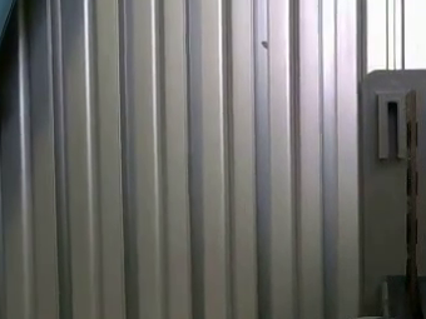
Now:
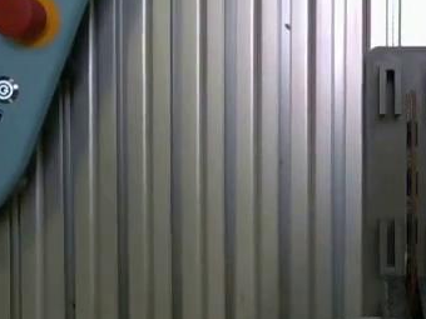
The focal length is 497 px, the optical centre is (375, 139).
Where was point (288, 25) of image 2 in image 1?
[266, 42]
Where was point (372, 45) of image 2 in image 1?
[369, 66]
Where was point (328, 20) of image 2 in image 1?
[314, 37]
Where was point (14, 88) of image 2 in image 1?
out of view
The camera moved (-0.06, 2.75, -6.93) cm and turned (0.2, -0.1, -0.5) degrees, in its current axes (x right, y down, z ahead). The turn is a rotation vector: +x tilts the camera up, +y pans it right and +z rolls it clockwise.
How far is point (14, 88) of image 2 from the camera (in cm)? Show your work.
In image 1: out of view, so can't triangulate
Estimated depth: about 31.9 cm
